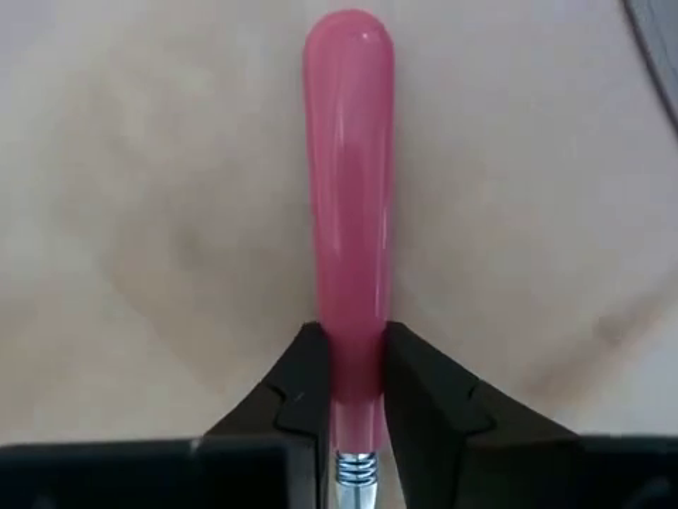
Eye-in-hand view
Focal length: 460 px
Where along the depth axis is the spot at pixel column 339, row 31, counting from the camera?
8.4 centimeters

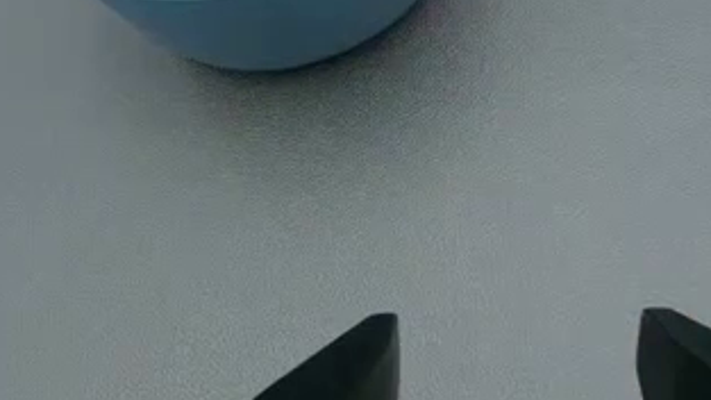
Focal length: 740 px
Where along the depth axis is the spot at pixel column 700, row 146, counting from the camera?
23.5 centimeters

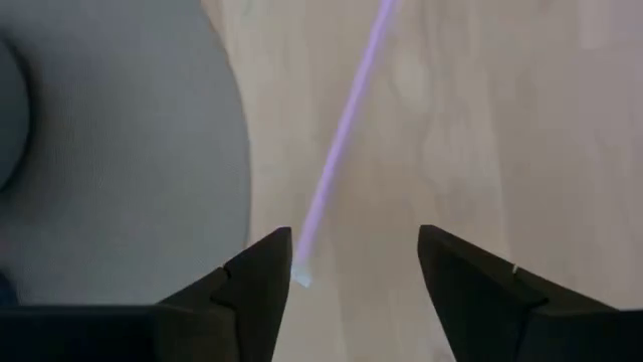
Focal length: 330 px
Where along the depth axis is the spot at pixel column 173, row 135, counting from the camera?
20.0 centimeters

